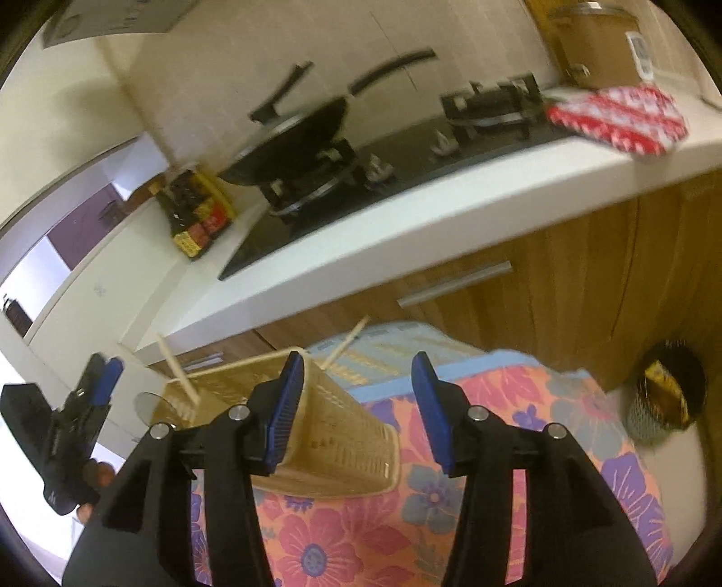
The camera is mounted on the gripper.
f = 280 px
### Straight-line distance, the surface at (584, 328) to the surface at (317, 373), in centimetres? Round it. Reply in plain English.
The distance is about 48 centimetres.

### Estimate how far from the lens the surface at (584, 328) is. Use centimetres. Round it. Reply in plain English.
Estimated at 37 centimetres.

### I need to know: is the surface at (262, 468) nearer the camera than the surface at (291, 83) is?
Yes.

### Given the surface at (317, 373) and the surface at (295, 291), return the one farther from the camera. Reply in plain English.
The surface at (295, 291).

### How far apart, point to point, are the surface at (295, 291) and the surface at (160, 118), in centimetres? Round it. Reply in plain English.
I get 92 centimetres.

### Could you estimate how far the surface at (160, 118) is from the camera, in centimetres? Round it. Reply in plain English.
The depth is 63 centimetres.

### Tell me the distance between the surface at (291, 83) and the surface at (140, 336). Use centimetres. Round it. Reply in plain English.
That's roughly 66 centimetres.

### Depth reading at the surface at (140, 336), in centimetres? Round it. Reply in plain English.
Looks like 52 centimetres.

